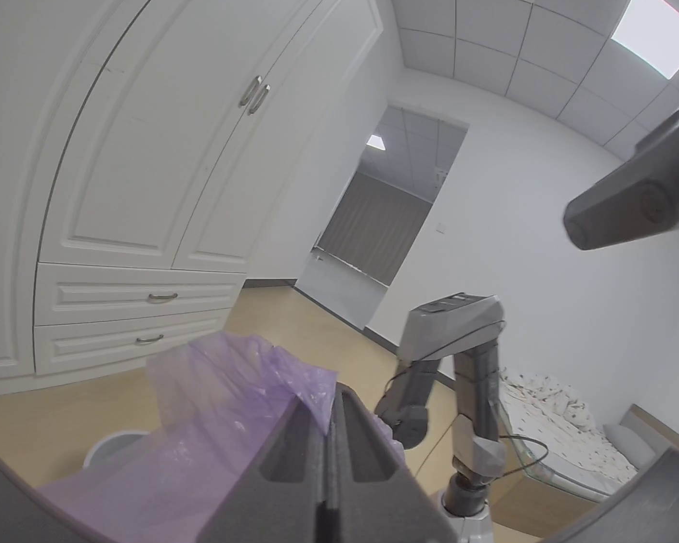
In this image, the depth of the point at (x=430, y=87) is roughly 228.0 centimeters.
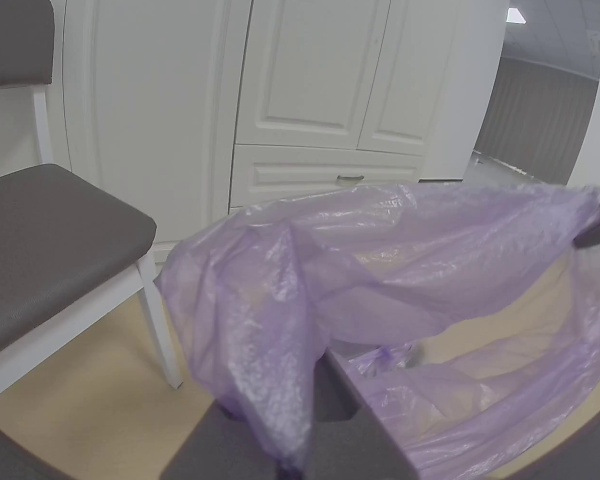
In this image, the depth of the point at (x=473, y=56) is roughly 139.3 centimeters.
